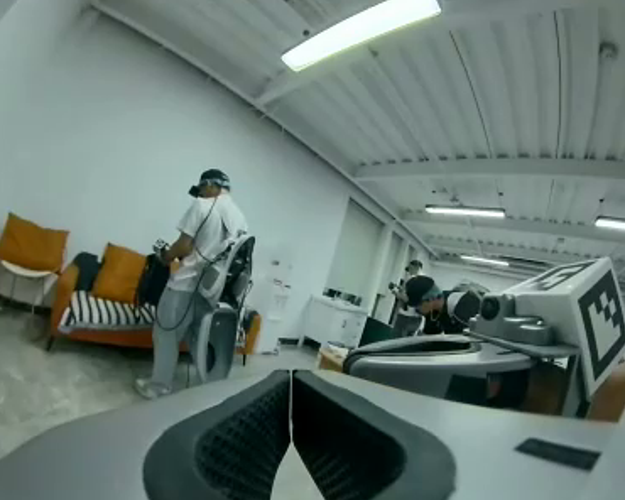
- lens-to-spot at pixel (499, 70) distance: 1.5 m.
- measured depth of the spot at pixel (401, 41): 1.4 m.
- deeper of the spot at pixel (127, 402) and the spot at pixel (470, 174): The spot at pixel (470, 174).
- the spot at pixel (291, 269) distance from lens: 3.2 m.
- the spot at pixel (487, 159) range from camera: 2.7 m.
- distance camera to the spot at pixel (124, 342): 1.5 m.
